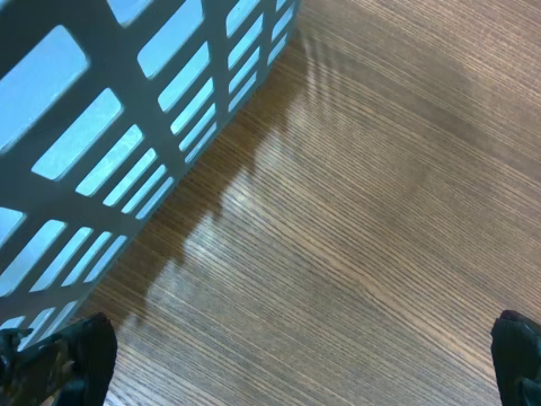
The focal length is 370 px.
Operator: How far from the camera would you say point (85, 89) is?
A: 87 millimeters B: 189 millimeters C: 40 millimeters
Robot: A
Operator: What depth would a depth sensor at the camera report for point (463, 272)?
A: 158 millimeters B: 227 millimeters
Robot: B
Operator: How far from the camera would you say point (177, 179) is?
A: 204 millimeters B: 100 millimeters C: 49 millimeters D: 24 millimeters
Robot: A
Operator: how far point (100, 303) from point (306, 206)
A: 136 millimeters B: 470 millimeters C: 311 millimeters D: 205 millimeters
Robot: A
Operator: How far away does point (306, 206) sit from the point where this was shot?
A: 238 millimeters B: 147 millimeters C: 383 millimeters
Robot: A
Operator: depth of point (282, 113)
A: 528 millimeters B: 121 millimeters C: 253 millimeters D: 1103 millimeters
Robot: C
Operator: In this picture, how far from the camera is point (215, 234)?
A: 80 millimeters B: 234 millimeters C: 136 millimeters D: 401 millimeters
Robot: B
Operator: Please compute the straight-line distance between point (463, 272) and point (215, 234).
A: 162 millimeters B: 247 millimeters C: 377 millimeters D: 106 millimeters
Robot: A
